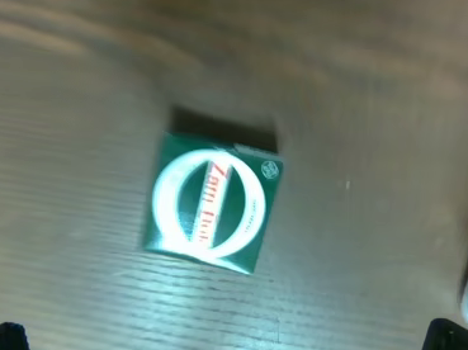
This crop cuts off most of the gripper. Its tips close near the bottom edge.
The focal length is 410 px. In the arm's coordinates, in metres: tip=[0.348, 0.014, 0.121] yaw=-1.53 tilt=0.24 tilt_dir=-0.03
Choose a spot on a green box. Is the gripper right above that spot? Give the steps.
Green box: at (217, 179)
Going straight down, the gripper lands at: (210, 212)
Error right in the image ≈ 0.003 m
Error up in the image ≈ 0.017 m
Image right, in the arm's axes = (cos(yaw), sin(yaw)) = (cos(-1.53), sin(-1.53)) = (0.041, -0.999)
Image up, in the arm's axes = (-sin(yaw), cos(yaw)) = (0.999, 0.041)
Move = error right × image right + error up × image up = 0.003 × (0.041, -0.999) + 0.017 × (0.999, 0.041) = (0.017, -0.002) m
Target = tip + move = (0.348, 0.014) + (0.017, -0.002) = (0.365, 0.012) m
Length of the move = √(0.017² + (-0.002)²) = 0.017 m
Lined up (within 0.02 m)? 0.017 < 0.02, so yes
